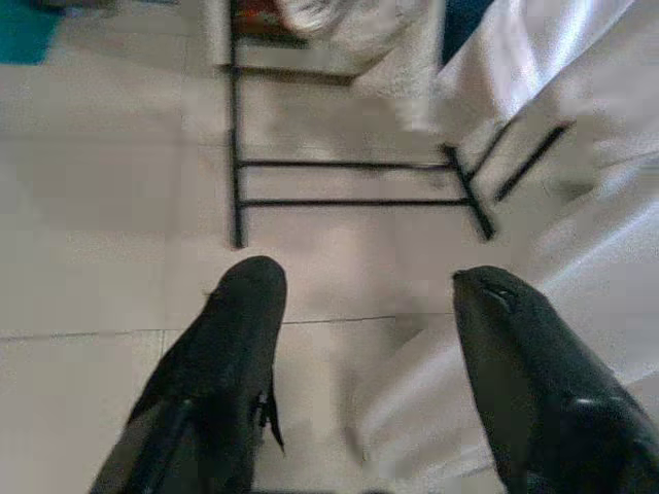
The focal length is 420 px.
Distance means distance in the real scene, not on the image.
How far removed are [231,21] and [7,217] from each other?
23.91 inches

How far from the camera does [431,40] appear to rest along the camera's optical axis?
66.0cm

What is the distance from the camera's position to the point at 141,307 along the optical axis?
0.823m

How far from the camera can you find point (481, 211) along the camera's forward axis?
3.550 ft

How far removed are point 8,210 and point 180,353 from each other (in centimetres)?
102.8

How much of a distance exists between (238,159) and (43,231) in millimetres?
426

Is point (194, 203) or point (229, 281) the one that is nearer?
point (229, 281)

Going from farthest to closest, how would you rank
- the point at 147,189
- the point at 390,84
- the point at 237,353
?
the point at 147,189
the point at 390,84
the point at 237,353

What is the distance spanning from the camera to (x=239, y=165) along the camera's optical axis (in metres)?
0.964

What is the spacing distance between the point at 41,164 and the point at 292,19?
2.192ft

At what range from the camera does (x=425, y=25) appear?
0.636 m

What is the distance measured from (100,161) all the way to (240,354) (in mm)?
1050

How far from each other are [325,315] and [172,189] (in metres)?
0.455

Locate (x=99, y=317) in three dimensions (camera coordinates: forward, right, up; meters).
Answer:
(0.800, -0.450, -0.121)

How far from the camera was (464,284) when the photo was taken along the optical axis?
94mm

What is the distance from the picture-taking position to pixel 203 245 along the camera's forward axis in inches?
35.63

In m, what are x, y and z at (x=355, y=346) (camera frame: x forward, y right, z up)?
(0.866, 0.046, -0.191)

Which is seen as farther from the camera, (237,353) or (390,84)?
(390,84)

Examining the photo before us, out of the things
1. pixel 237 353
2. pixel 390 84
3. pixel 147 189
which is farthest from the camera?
pixel 147 189

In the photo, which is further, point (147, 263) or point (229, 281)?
point (147, 263)

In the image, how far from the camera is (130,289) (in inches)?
32.84

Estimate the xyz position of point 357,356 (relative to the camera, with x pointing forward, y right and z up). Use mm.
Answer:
(857, 50, -211)

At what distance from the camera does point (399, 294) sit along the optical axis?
938 mm
